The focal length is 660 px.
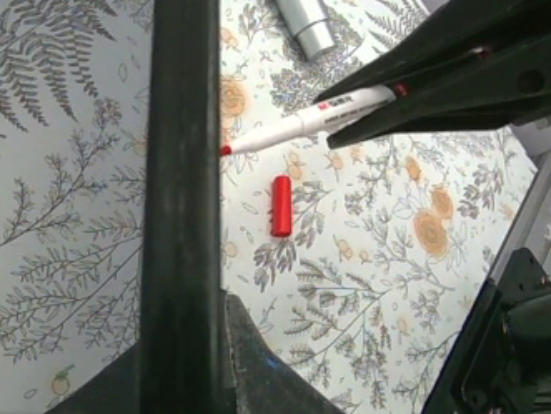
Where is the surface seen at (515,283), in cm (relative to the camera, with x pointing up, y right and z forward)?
(-6.5, 20.2, 57.2)

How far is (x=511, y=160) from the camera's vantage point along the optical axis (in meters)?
0.672

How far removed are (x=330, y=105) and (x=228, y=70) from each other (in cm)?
20.7

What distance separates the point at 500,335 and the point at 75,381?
0.357m

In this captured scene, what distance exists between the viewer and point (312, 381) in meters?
0.383

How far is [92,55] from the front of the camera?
365 mm

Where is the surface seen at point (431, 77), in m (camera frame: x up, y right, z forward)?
(0.048, 0.057, 0.250)

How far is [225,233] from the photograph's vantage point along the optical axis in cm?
38.0

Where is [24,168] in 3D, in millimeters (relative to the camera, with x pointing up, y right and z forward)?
(19, -123, 310)

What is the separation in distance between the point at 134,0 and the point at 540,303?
0.372m

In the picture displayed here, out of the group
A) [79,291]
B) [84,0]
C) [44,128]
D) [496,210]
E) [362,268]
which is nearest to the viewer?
[79,291]

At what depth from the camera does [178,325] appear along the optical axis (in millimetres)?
63

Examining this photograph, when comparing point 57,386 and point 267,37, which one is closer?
point 57,386

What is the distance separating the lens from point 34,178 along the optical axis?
31.1 centimetres

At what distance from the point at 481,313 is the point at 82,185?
0.339m

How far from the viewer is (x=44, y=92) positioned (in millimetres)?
334

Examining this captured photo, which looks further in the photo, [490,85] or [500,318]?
[500,318]

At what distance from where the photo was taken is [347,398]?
0.396m

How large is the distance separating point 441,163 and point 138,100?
11.83 inches

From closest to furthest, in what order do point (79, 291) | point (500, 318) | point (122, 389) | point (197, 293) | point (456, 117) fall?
point (197, 293) < point (122, 389) < point (456, 117) < point (79, 291) < point (500, 318)

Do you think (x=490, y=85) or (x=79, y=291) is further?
(x=79, y=291)

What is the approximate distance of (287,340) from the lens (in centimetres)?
38.2

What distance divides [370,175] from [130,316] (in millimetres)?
243
